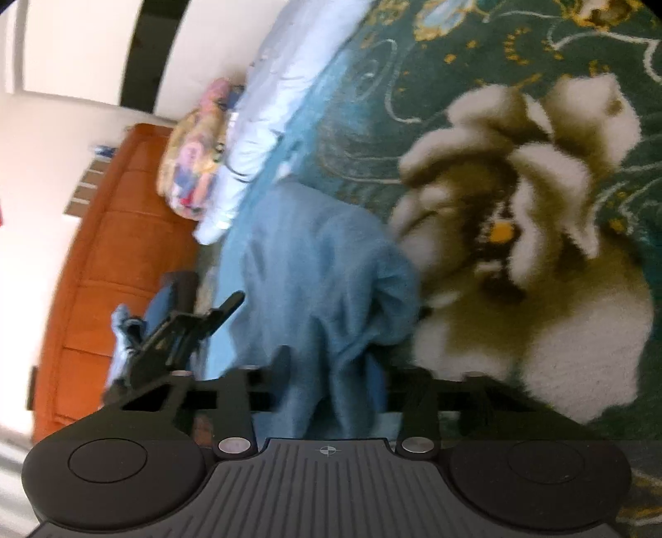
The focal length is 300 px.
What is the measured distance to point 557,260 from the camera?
8.4 cm

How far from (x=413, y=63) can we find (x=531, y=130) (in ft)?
0.46

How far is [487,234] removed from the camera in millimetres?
114

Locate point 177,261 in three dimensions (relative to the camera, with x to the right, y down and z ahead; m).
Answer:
(-0.632, -0.095, 1.205)

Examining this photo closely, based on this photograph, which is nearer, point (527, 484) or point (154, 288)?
point (527, 484)

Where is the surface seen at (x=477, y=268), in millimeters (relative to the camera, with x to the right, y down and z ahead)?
(61, -6, 116)

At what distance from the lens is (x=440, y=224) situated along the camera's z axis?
0.14 meters

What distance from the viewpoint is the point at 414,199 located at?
0.528ft

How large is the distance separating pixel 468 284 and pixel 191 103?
2.10 m

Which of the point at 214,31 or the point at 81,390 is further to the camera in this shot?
the point at 214,31

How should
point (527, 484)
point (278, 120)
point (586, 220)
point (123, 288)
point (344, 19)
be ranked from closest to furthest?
point (527, 484), point (586, 220), point (344, 19), point (278, 120), point (123, 288)

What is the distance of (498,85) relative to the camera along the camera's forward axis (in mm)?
114

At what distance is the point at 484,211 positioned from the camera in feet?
0.39

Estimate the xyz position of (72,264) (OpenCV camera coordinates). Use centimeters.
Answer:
(-106.9, -8.1, 97.3)

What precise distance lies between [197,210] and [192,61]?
3.299 feet

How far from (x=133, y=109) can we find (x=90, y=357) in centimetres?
166.6

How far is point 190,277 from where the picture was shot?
3.279 feet

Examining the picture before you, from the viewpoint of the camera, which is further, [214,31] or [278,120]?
[214,31]

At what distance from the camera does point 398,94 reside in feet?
0.65

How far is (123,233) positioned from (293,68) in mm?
1129

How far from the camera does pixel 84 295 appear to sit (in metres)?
0.95

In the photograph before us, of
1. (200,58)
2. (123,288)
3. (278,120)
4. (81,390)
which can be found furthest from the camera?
(200,58)

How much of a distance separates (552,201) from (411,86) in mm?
149
